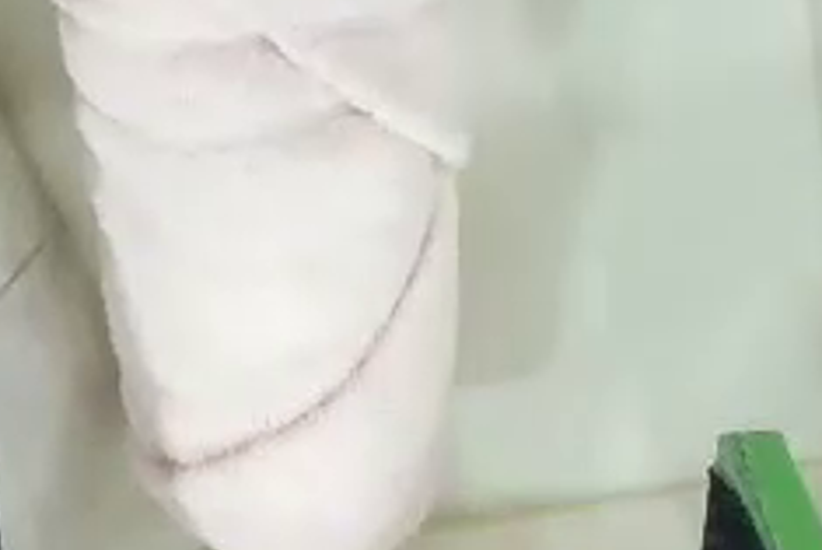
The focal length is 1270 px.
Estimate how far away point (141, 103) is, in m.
0.23
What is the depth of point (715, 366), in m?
0.33
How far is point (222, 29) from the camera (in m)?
0.22
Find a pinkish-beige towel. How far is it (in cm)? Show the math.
Pixel: (250, 211)
Opposite edges: (87, 158), (467, 80)
Size in pixels = sqrt((467 - 87)**2 + (158 - 80)**2) = 388 px
Physical size ~ 7.5 cm
Distance = focal length * physical size / size in pixels = 1270 * 7.5 / 388 = 24.5 cm
